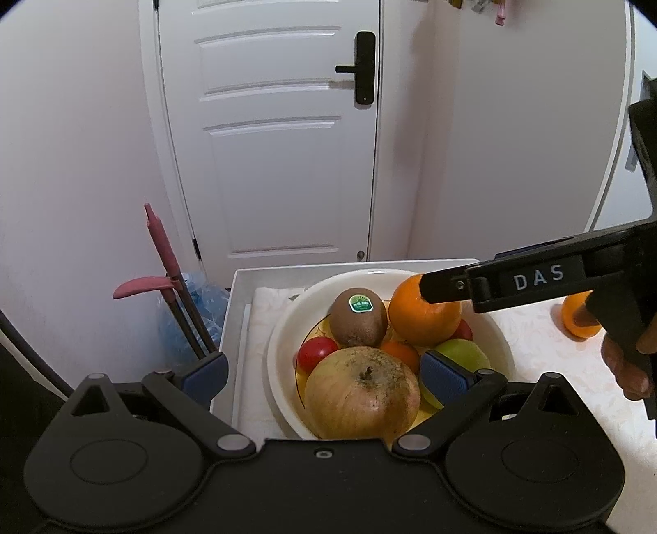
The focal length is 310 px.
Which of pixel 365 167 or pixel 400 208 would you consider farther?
pixel 400 208

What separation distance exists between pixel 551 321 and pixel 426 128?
0.935 meters

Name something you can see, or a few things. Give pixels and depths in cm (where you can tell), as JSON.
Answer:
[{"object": "white door", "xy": [271, 136], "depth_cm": 96.5}, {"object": "kiwi", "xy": [358, 317], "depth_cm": 23.9}, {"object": "green apple", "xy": [462, 355]}, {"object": "large apple", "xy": [361, 397], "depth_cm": 15.7}, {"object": "white bowl", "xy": [283, 329], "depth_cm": 24.0}, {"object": "white-rimmed table", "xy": [242, 304], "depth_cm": 27.8}]

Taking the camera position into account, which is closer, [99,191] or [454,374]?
[454,374]

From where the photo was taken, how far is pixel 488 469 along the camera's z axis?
0.048 meters

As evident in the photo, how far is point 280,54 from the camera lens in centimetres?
77.7

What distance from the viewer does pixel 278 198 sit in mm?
1126

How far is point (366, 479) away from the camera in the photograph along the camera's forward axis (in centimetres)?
5.0

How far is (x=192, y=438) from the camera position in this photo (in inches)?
2.45

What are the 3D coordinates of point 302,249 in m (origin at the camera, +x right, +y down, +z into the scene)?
(-0.099, -0.150, 1.290)

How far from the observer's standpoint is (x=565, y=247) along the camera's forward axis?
0.094 metres

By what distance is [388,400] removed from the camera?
157 millimetres

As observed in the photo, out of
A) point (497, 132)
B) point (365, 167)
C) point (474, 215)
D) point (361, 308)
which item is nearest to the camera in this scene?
point (361, 308)

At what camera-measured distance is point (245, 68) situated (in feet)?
2.608

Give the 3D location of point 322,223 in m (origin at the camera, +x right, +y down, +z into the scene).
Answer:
(-0.013, -0.248, 1.219)

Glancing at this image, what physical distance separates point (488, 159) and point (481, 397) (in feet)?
2.519

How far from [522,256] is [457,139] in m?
0.860

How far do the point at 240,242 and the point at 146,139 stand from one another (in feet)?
1.893
